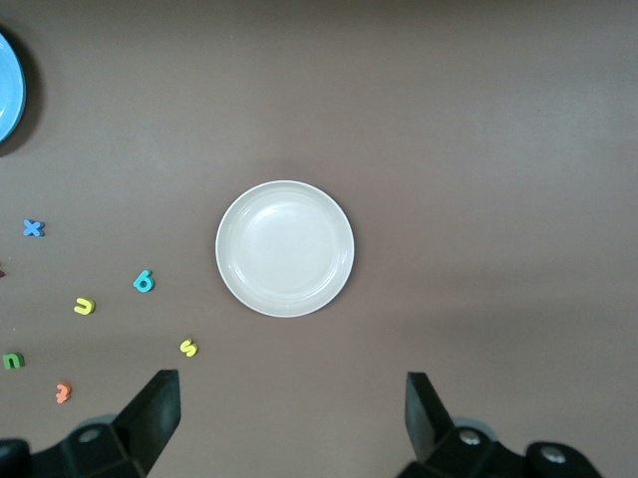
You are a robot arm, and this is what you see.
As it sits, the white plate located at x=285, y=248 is 2.1 cm tall.
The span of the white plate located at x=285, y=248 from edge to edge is 19.7 cm.
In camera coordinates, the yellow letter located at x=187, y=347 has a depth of 59.2 cm.
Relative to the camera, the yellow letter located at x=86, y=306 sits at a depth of 58.6 cm.
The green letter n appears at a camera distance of 59.7 cm.
